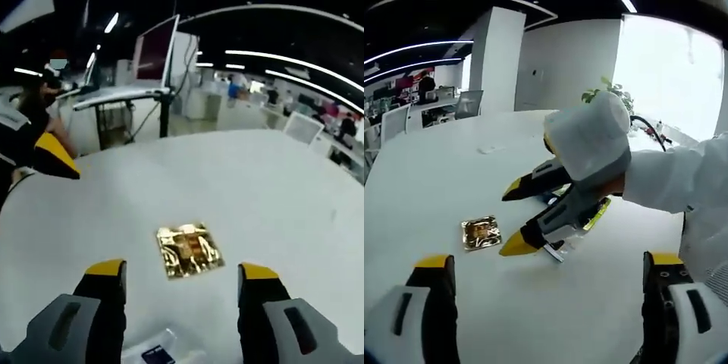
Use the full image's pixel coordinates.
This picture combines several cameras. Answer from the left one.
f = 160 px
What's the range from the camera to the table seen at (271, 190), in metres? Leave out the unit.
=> 0.276
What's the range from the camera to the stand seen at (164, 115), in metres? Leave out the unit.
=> 0.595
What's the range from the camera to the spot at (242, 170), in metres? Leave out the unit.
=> 0.325
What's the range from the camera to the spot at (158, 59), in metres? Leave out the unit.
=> 0.362
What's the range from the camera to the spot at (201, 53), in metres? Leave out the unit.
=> 3.137
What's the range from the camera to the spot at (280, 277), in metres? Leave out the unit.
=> 0.135
